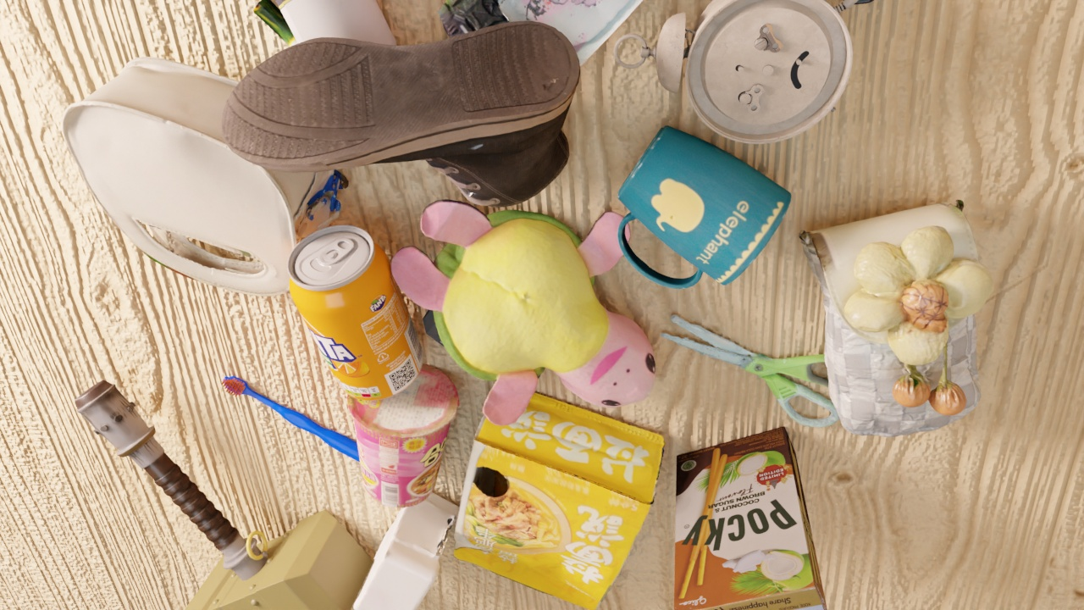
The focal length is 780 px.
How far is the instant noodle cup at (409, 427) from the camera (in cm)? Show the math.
Edge pixels: (424, 365), (424, 501)
Physical span across the line of sight: about 12.4 cm
Span in the image = 501 - 365 = 136 px
Distance = focal length * physical span / span in the image = 780 * 12.4 / 136 = 71.1 cm
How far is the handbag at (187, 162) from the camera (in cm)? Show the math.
Edge pixels: (74, 103), (288, 288)
Physical span across the line of sight: about 23.2 cm
Span in the image = sqrt((288 - 74)^2 + (288 - 103)^2) = 283 px
Distance = focal length * physical span / span in the image = 780 * 23.2 / 283 = 63.9 cm
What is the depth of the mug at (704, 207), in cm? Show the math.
Edge pixels: (629, 174), (755, 259)
Physical span across the line of sight: about 11.2 cm
Span in the image = sqrt((755 - 629)^2 + (259 - 174)^2) = 152 px
Distance = focal length * physical span / span in the image = 780 * 11.2 / 152 = 57.5 cm
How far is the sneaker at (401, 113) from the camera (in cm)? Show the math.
Edge pixels: (222, 113), (568, 113)
Physical span across the line of sight: about 23.9 cm
Span in the image = 568 - 222 = 346 px
Distance = focal length * physical span / span in the image = 780 * 23.9 / 346 = 53.9 cm
